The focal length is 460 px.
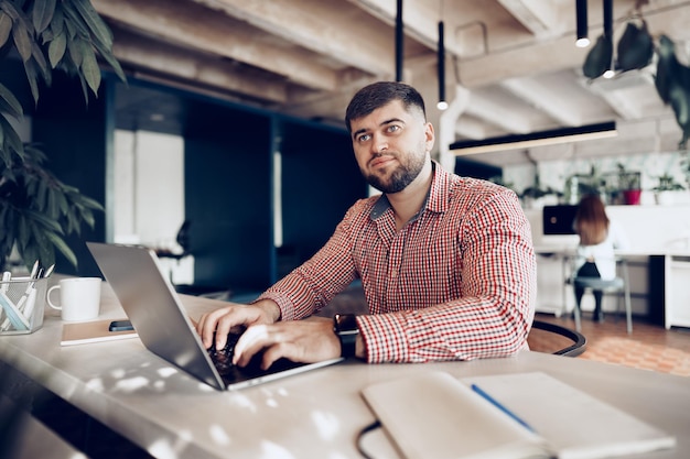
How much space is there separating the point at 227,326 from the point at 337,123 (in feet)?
27.0

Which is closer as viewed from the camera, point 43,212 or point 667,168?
point 43,212

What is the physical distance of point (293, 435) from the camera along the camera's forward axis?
630 mm

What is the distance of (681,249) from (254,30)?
18.0ft

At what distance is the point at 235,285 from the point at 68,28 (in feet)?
16.3

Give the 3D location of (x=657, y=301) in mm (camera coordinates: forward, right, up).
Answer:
(5836, 3942, -904)

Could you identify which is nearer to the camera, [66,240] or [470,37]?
[66,240]

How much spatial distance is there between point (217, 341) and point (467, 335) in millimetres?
551

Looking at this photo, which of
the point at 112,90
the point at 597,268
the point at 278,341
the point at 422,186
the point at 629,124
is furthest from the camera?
the point at 629,124

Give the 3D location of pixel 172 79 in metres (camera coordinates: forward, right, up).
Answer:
(6.61, -2.47, 2.14)

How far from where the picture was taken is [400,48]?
3.26 metres

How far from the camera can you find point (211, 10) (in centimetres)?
461

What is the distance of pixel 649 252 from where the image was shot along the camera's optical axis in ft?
17.4

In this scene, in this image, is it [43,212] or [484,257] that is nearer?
[484,257]

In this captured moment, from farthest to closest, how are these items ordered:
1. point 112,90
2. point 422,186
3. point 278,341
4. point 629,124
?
point 629,124, point 112,90, point 422,186, point 278,341

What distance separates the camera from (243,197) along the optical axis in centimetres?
602

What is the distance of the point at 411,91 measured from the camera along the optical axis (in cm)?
156

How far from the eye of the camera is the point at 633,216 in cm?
604

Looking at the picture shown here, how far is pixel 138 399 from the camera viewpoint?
2.51ft

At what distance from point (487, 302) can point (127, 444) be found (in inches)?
67.1

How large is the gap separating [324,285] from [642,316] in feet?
19.7

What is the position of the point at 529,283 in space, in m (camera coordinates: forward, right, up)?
(1.10, 0.44, -0.13)

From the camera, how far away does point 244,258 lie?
19.5 ft
